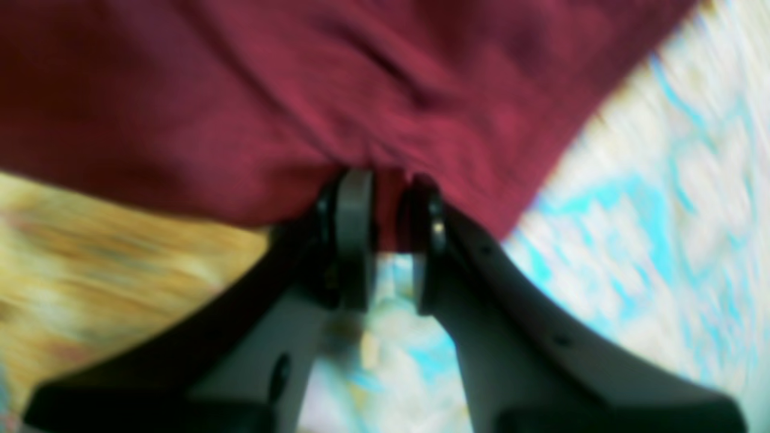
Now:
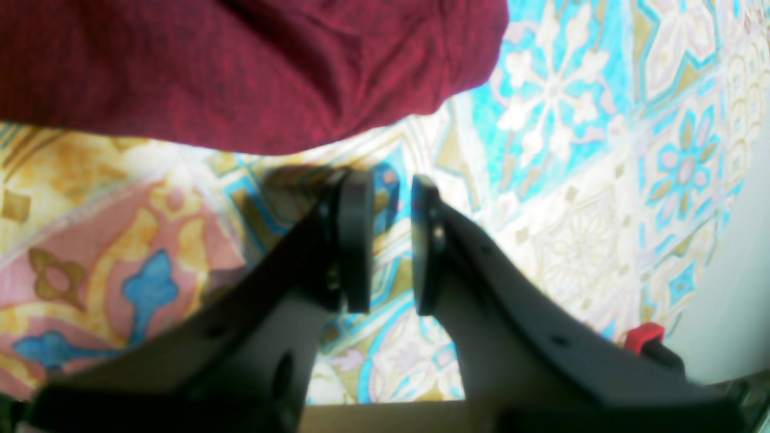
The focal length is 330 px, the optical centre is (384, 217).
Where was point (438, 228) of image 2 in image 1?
on the gripper
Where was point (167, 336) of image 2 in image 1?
on the gripper
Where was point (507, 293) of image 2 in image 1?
on the gripper
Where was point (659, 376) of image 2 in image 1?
on the gripper
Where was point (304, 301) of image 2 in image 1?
on the gripper
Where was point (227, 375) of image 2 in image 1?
on the gripper
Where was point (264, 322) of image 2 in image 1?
on the gripper
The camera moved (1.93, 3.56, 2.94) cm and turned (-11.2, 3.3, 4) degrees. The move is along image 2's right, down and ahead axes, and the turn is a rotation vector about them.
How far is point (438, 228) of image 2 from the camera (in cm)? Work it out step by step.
Same point in image 1: it moves with the camera, so can't triangulate
Depth ≈ 8.6 cm
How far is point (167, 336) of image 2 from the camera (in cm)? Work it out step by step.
Same point in image 1: it moves with the camera, so can't triangulate
Depth ≈ 5.7 cm
